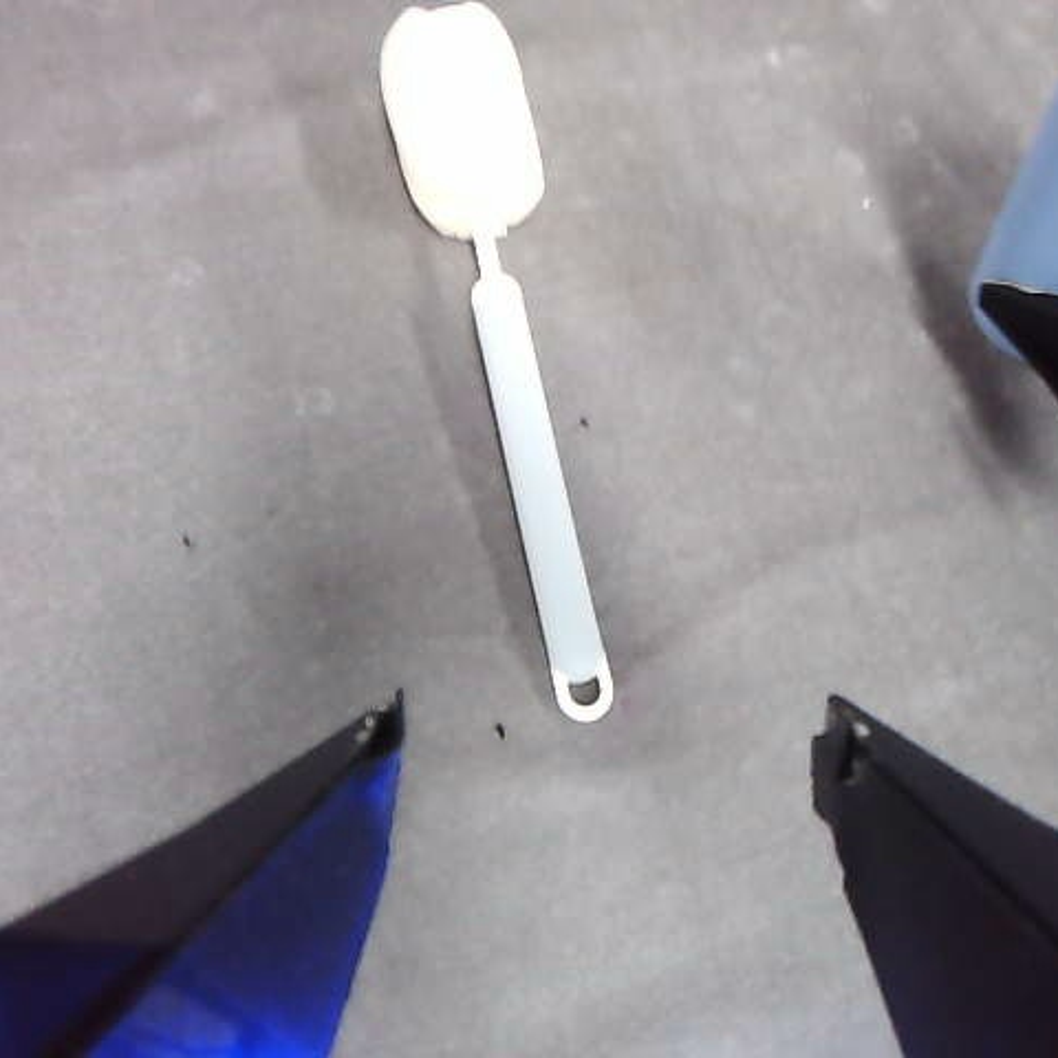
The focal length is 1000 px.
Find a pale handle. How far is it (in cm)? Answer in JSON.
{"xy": [499, 309], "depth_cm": 36.6}
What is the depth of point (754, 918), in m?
0.319
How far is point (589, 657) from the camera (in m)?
0.334
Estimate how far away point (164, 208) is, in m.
0.393
